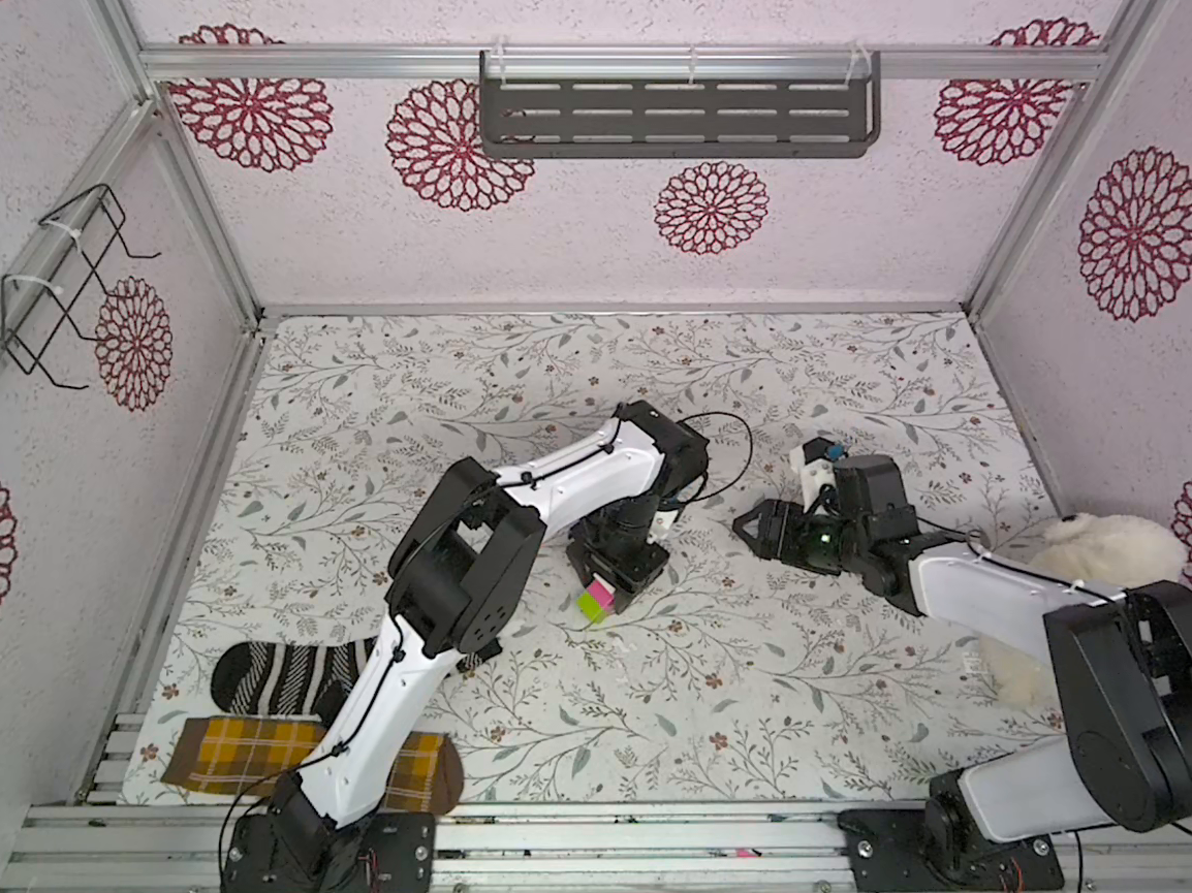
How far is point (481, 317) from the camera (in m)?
1.233
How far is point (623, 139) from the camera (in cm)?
95.0
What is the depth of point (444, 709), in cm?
84.8
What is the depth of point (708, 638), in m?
0.900
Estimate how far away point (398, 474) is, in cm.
104.5
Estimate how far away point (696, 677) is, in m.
0.873
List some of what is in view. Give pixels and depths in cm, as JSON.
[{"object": "aluminium front rail", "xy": [151, 860], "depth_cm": 76.7}]
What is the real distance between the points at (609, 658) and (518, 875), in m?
0.233
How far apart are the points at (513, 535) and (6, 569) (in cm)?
55.8
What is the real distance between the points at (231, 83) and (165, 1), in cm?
11.2
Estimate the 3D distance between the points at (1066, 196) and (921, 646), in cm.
65.7
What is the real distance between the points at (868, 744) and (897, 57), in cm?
79.9
